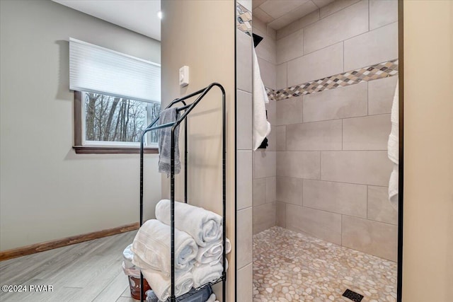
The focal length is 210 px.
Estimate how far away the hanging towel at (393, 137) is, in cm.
63.2
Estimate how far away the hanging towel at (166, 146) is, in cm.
104.6
